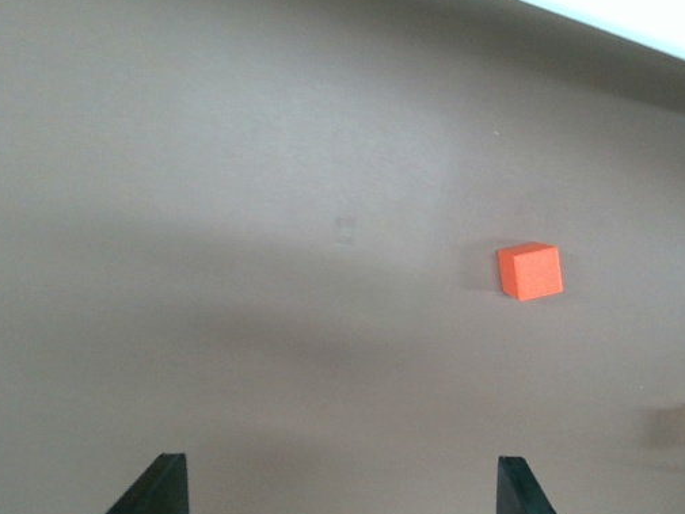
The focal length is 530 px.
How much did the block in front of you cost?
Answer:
Can't tell from a photo.
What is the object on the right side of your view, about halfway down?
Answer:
It is a small orange cube.
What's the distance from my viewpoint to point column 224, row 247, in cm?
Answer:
55.4
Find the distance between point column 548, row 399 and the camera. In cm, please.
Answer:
60.8
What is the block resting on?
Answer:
A plain grey surface.
